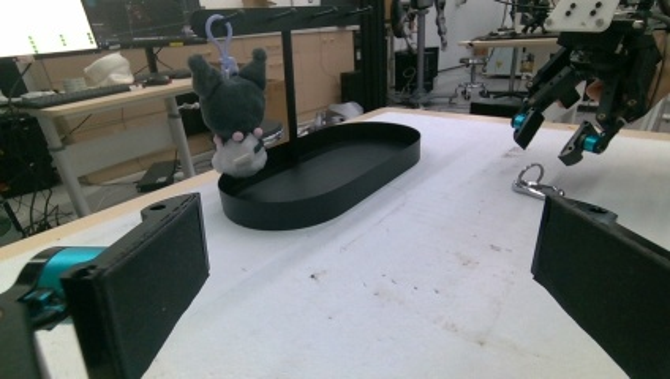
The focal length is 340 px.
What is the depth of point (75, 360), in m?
0.202
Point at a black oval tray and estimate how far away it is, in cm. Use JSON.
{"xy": [324, 169], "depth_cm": 45.1}
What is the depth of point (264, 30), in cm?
36.3
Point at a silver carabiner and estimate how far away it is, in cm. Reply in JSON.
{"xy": [528, 187], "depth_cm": 35.3}
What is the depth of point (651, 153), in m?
0.426
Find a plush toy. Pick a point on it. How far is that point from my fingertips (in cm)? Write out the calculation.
Where the fingertips would meet: pixel (364, 212), depth ~ 11.4 cm
Plush toy: pixel (231, 95), depth ~ 32.8 cm
Ahead = object depth - fingertip depth = 32.8 - 11.4 = 21.4 cm
Right of the fingertips ~ -10.9 cm
Down from the fingertips ~ -9.7 cm
Straight-line distance = sqrt(ahead**2 + right**2 + down**2) = sqrt(21.4**2 + (-10.9)**2 + (-9.7)**2) = 25.9 cm
